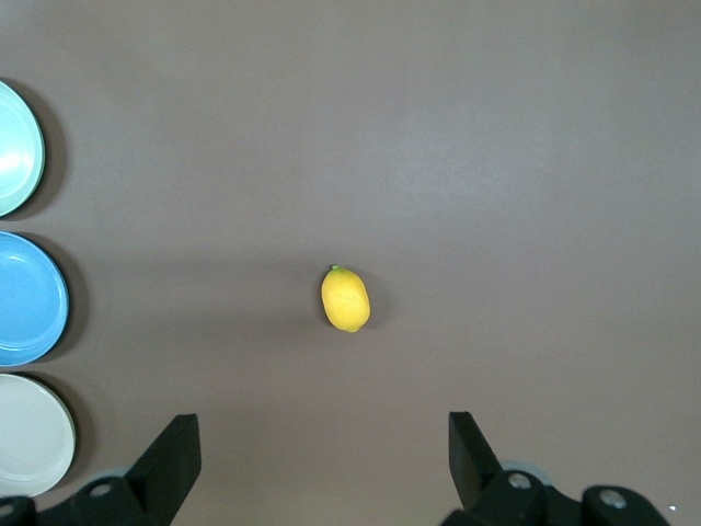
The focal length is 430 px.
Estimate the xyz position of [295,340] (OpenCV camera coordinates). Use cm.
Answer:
(-8.5, 11.0, 62.0)

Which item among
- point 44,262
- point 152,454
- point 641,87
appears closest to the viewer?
point 152,454

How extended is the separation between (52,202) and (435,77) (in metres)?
0.57

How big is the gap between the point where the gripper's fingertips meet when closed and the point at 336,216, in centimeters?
44.9

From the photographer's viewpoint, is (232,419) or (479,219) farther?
(232,419)

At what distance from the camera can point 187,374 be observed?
63.3cm

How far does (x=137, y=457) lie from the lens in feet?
2.14

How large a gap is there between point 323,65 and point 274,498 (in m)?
0.64

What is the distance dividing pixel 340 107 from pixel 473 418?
1.591 feet

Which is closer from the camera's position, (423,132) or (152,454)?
(152,454)

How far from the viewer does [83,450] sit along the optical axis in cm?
65.4

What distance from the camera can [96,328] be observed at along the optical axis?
2.059ft

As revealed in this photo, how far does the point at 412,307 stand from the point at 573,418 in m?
0.29

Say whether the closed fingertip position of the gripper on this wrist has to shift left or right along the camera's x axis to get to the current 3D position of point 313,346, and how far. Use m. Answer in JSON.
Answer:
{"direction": "left", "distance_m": 0.047}

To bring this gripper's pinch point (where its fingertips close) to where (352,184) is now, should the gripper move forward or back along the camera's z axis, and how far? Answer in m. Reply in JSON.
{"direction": "forward", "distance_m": 0.424}

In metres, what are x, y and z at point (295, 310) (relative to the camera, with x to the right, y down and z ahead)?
(-0.084, 0.066, 0.614)

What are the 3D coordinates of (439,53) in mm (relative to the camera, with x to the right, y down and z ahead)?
(115, -282, 561)

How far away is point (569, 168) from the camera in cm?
57.4

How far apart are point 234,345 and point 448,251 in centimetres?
33.9

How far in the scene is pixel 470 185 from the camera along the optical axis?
582mm

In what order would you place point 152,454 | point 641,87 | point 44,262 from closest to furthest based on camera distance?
1. point 152,454
2. point 641,87
3. point 44,262

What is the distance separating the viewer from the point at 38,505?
670 mm

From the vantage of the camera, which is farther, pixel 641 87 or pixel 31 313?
pixel 31 313

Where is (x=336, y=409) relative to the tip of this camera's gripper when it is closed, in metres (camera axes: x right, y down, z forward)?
(-0.014, 0.156, 0.468)

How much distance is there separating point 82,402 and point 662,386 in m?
0.86

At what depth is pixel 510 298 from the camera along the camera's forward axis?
1.972ft

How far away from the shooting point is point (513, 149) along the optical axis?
1.883 ft
